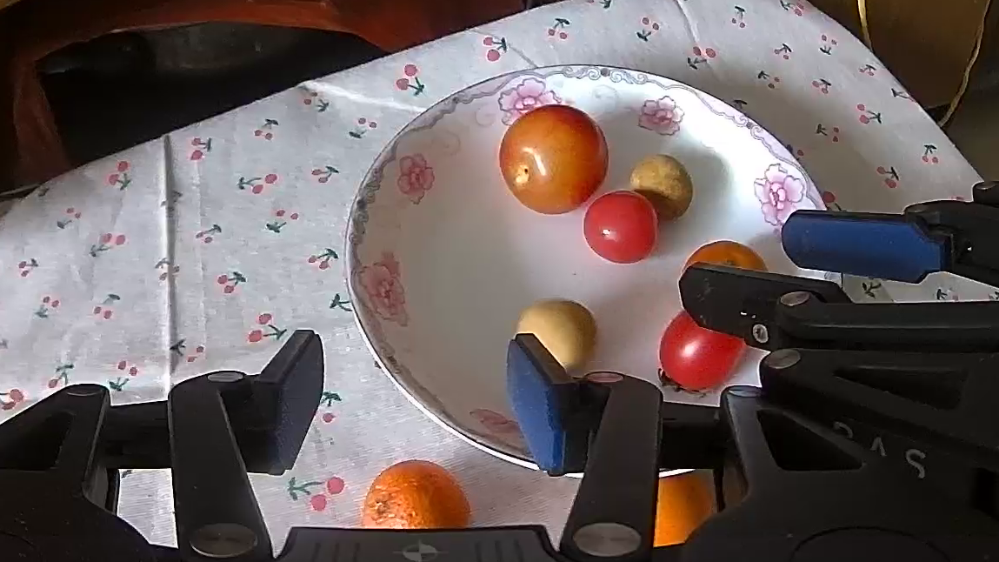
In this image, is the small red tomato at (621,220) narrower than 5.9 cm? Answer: Yes
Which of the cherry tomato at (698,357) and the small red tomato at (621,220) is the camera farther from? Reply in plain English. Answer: I'd go with the small red tomato.
